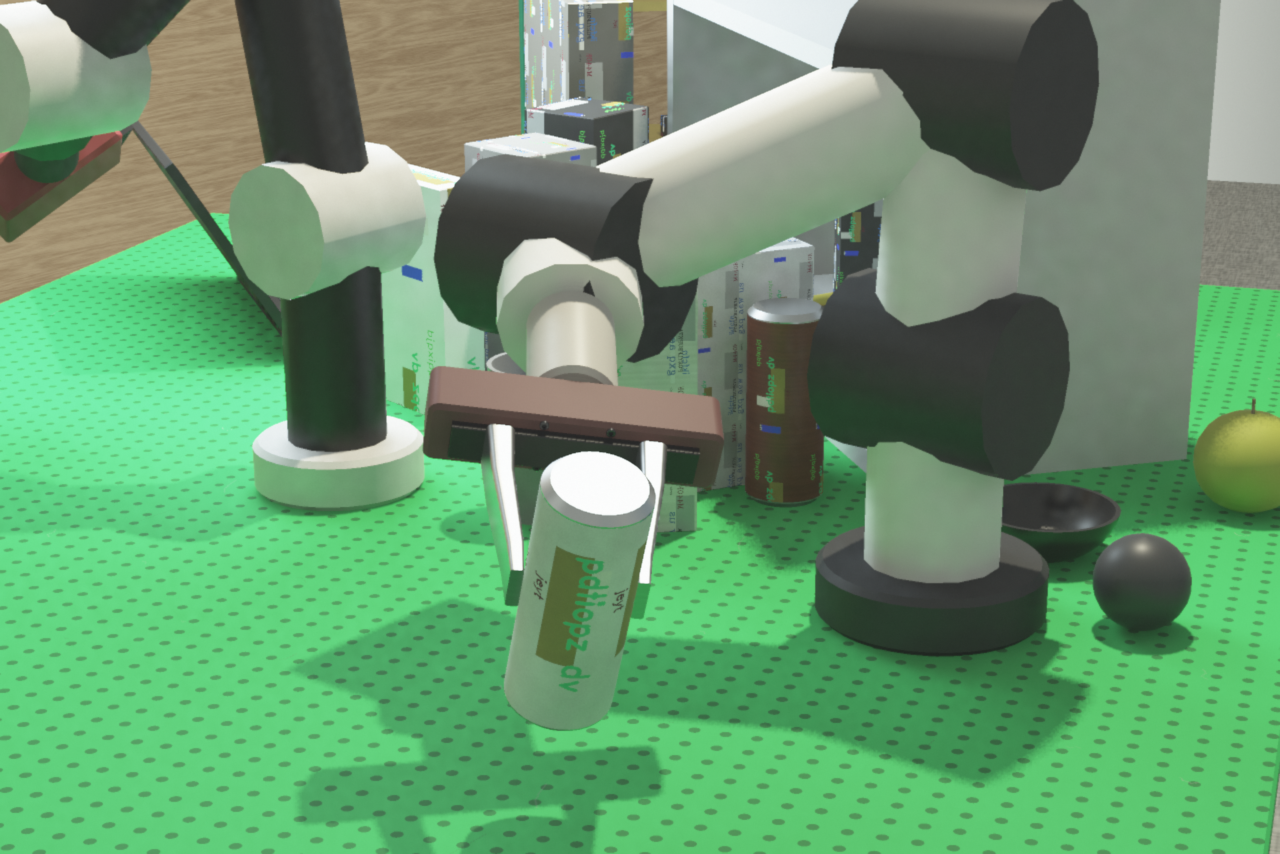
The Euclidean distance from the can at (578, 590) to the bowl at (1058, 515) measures 54 cm.
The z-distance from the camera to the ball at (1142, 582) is 129 cm.
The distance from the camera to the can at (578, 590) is 102 cm.
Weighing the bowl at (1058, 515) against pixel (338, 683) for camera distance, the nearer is pixel (338, 683).
